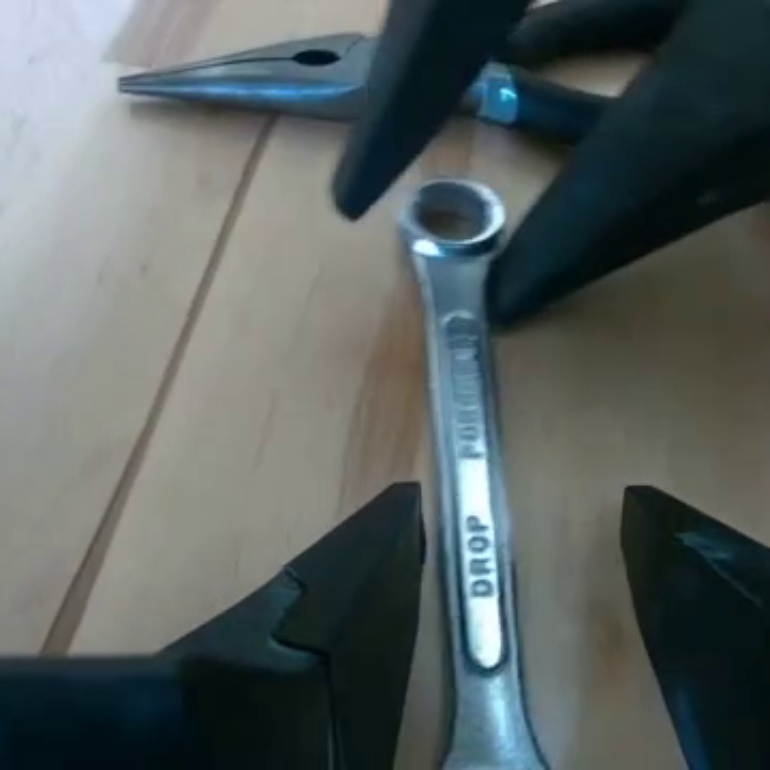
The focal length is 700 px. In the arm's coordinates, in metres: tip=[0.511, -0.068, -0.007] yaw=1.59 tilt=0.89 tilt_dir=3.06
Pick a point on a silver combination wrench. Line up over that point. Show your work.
Silver combination wrench: at (471, 482)
Spot straight below the gripper: (525, 512)
Error right in the image ≈ -0.010 m
Error up in the image ≈ 0.000 m
Image right, in the arm's axes = (cos(yaw), sin(yaw)) = (cos(1.59), sin(1.59)) = (-0.019, 1.000)
Image up, in the arm's axes = (-sin(yaw), cos(yaw)) = (-1.000, -0.019)
Move = error right · image right + error up · image up = -0.010 · (-0.019, 1.000) + 0.000 · (-1.000, -0.019) = (0.000, -0.010) m
Goal = tip + move = (0.511, -0.068) + (0.000, -0.010) = (0.511, -0.078) m
Distance to move = √(0.000² + (-0.010)²) = 0.010 m
Lined up to begin with (within 0.02 m)? 0.010 < 0.02, so yes
